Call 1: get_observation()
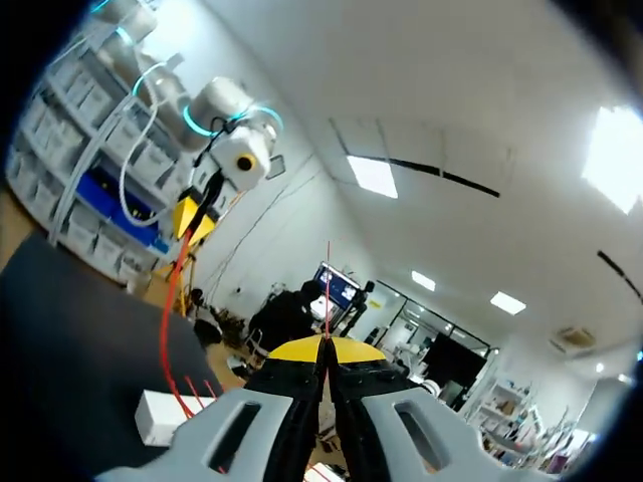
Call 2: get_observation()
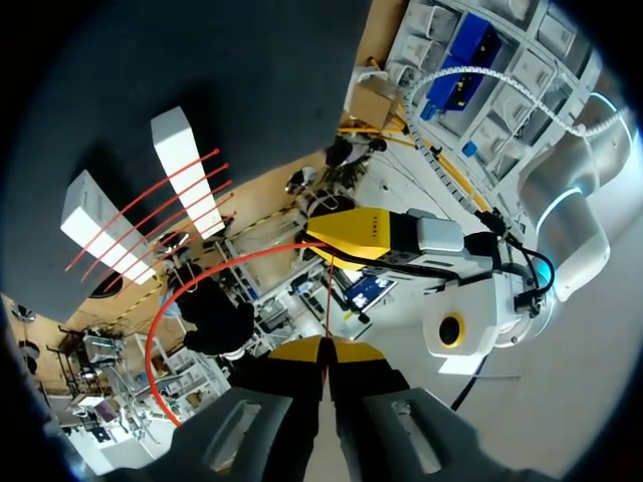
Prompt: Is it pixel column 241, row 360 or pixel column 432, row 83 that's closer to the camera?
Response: Pixel column 432, row 83

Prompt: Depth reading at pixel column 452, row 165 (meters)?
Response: Approx. 1.31 m

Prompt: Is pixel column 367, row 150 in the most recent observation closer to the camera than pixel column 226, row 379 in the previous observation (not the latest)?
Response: No

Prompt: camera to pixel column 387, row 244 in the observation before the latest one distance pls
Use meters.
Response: Approx. 4.15 m

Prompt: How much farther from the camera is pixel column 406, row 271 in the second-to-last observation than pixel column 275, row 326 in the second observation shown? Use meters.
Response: 1.63 m

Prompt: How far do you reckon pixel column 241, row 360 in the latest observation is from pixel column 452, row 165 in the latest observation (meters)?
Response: Approx. 2.16 m

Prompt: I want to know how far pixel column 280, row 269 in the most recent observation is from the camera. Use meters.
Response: Approx. 3.98 m

